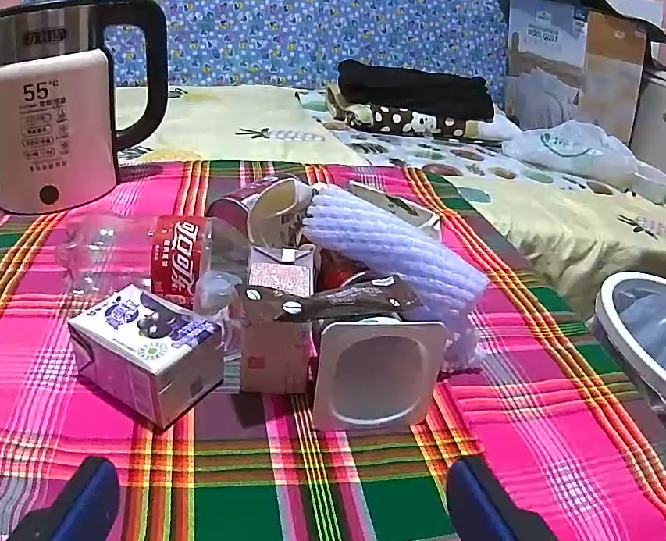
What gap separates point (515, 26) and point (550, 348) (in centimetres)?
148.8

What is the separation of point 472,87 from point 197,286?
1.206 m

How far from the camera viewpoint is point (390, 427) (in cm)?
23.9

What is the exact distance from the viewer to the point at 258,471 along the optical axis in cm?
20.3

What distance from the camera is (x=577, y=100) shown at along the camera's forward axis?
4.064 feet

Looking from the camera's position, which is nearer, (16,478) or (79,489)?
(79,489)

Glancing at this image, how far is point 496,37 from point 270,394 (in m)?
1.680

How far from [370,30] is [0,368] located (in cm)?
151.3

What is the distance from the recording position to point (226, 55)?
1397mm

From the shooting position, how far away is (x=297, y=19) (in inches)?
54.51

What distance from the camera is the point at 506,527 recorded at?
0.262 feet

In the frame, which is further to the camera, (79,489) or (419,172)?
(419,172)

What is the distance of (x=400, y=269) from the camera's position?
0.893 ft

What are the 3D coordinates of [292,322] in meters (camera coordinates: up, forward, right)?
(-0.024, 0.220, -0.019)

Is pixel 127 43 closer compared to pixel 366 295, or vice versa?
pixel 366 295

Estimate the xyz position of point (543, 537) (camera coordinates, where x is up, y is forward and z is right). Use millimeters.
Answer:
(-49, 76, 42)
